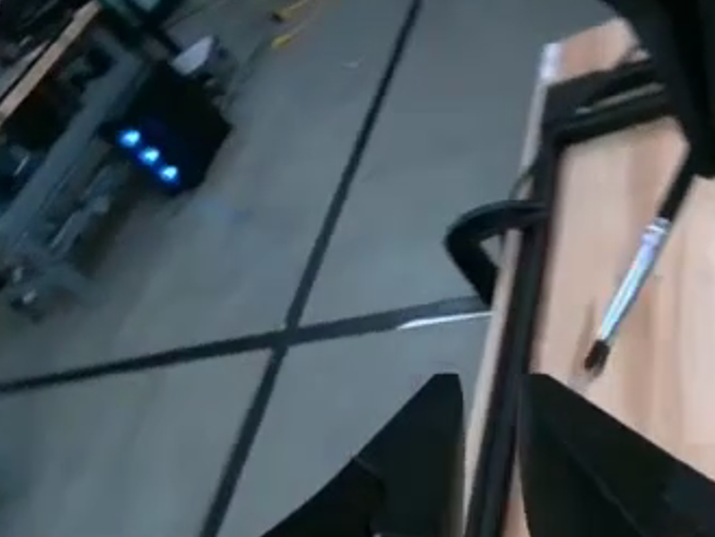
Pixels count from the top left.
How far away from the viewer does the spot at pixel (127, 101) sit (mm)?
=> 3507
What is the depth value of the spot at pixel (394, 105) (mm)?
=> 2954
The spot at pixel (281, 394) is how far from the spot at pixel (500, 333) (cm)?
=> 169.7
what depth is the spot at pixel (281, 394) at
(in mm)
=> 2182
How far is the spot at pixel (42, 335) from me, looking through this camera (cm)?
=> 365.3
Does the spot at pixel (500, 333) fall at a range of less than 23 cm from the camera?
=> no
